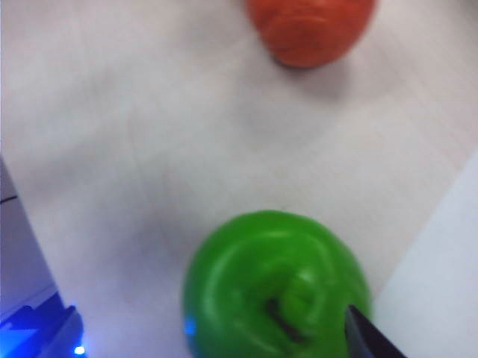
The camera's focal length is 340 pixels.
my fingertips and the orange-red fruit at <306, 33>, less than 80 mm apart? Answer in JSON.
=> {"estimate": false}
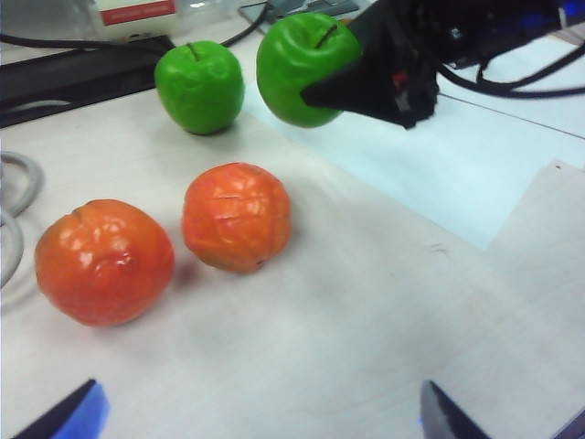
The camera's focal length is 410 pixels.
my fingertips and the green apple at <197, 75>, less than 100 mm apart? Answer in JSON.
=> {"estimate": false}
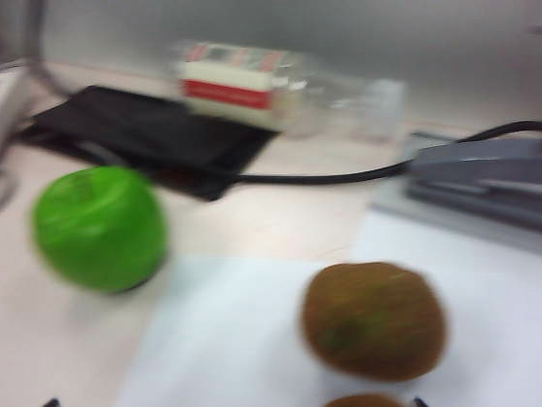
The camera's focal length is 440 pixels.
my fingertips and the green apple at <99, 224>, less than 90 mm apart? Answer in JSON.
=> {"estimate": false}
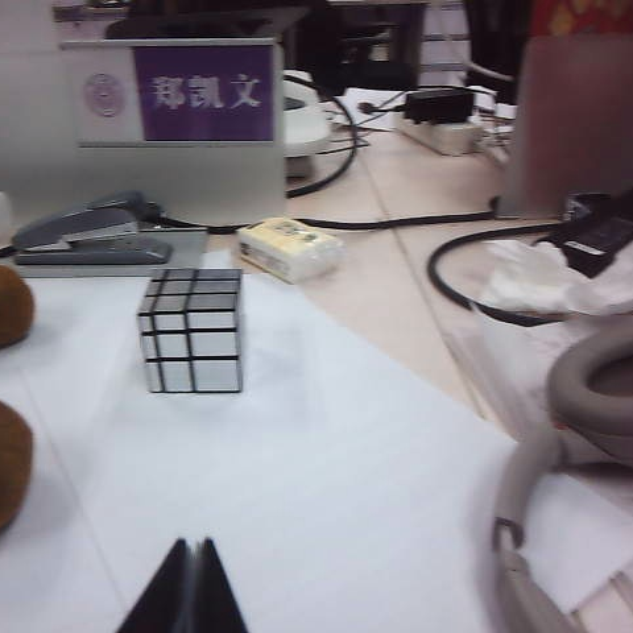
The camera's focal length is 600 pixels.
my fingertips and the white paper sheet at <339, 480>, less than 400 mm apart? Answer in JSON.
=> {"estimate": true}
